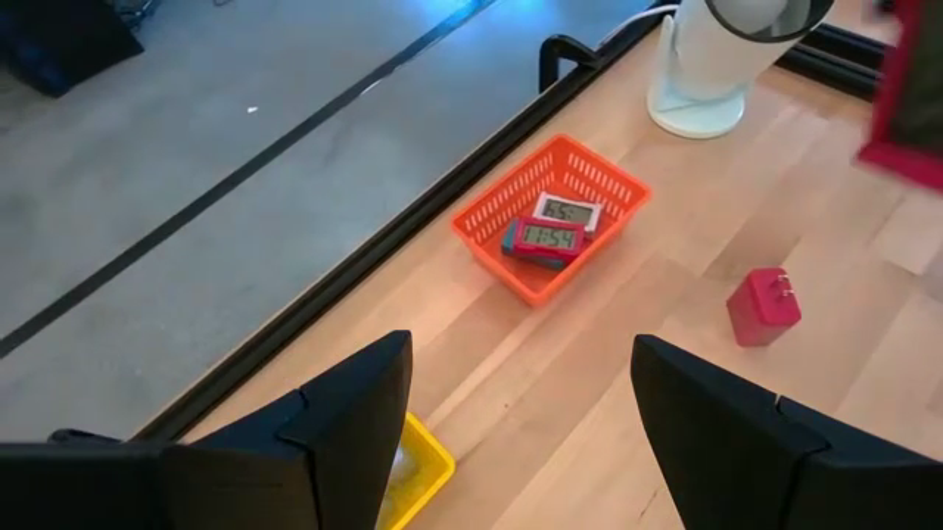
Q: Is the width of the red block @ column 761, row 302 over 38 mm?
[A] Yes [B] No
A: A
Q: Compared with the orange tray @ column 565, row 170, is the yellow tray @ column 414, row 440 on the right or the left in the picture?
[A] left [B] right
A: A
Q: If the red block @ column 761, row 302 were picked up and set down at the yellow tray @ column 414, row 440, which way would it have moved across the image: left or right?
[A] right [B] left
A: B
